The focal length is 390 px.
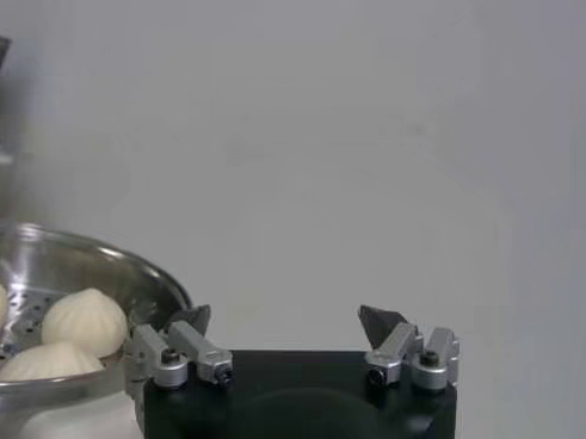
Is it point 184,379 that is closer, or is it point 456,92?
point 184,379

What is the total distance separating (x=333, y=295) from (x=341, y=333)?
0.162ft

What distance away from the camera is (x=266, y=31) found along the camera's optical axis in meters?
0.615

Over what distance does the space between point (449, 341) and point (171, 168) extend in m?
0.630

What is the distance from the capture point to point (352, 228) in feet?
1.682

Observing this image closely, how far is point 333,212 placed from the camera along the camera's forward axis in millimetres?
528

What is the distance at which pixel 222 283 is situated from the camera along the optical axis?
2.039 feet

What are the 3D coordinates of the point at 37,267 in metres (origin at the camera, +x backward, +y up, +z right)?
(-0.431, -0.056, -0.296)

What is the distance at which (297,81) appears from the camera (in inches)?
22.63

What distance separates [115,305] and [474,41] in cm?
48.1

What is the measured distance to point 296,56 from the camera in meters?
0.580

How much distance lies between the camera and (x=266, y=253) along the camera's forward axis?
583 mm

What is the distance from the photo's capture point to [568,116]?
0.399 metres

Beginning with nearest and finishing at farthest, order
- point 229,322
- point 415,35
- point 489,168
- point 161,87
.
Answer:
point 489,168 < point 415,35 < point 229,322 < point 161,87

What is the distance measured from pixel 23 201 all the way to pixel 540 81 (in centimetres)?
114.7

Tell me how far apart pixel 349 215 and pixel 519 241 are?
0.629 feet

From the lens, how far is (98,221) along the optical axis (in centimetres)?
81.6

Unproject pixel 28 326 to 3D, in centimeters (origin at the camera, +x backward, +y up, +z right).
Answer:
(-36.2, -10.4, -25.9)

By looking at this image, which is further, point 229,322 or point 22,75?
point 22,75

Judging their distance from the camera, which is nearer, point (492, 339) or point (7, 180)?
point (492, 339)

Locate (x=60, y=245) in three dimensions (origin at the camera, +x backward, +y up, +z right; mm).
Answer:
(-436, -30, -272)

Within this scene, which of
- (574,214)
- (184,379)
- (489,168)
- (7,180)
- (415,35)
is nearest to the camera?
(184,379)

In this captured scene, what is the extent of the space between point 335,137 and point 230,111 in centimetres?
20.6
